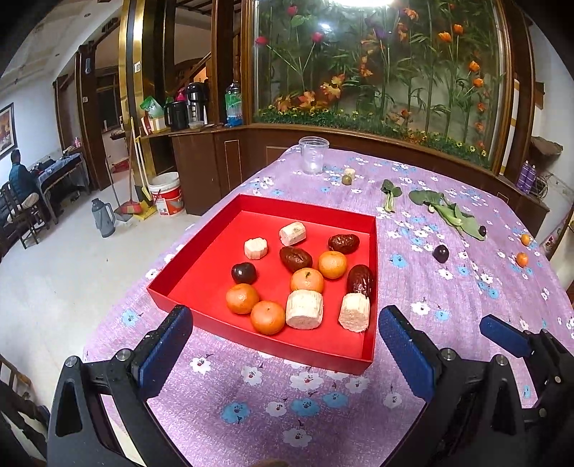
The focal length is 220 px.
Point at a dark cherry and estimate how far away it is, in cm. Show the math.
Location: (244, 273)
Endpoints: (231, 273), (256, 273)
Size in pixels = 256 - 231 = 25 px
Real size ~ 3.0 cm
Distance from the camera = focal length * real size / size in pixels = 220 * 3.0 / 25 = 26.4 cm
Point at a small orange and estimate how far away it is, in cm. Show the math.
Location: (242, 297)
Endpoints: (230, 310), (253, 287)
Size in pixels = sqrt((253 - 230)**2 + (310 - 287)**2) = 33 px
Real size ~ 3.4 cm
Distance from the camera = focal length * real size / size in pixels = 220 * 3.4 / 33 = 22.7 cm
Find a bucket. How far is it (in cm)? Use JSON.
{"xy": [164, 187], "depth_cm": 163.4}
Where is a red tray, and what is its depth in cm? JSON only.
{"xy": [196, 279], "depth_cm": 25.7}
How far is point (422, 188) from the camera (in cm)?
51.5
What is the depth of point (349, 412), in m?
0.142
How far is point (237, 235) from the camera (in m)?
0.327
